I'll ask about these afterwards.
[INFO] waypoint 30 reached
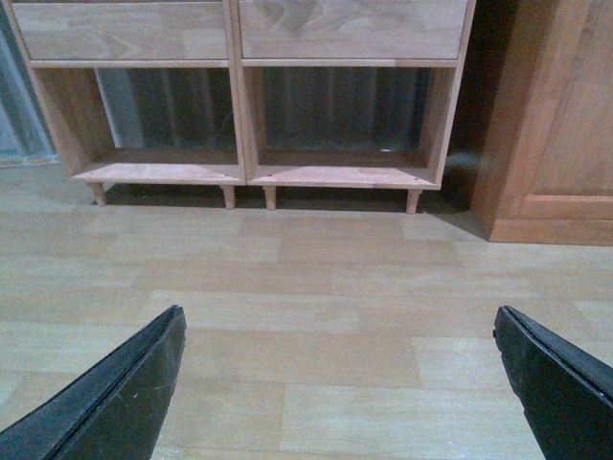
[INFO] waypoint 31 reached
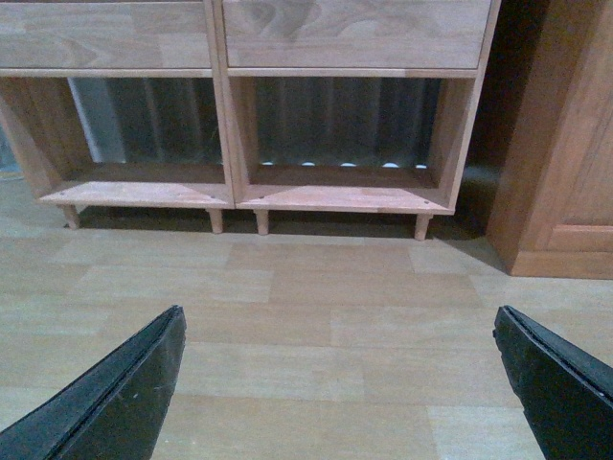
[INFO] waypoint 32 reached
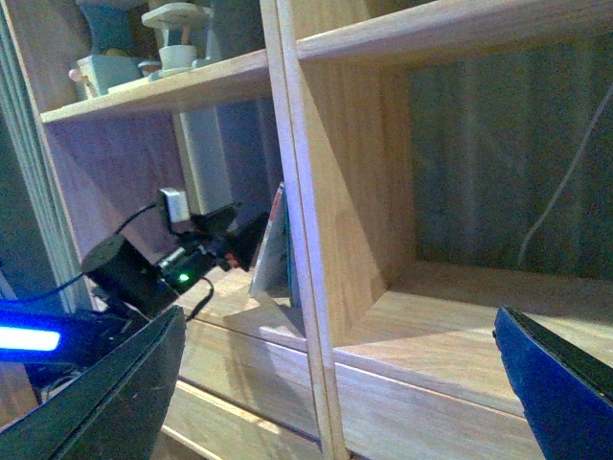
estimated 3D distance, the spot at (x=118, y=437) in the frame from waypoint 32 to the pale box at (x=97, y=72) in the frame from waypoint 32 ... 75.7 cm
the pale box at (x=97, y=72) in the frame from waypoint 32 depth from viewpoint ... 66.7 cm
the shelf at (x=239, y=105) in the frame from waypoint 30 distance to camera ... 105.6 cm
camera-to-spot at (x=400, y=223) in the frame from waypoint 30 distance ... 114.8 cm
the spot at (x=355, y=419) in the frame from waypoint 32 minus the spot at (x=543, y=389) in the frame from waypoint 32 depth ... 39.2 cm
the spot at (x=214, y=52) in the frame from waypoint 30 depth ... 96.5 cm
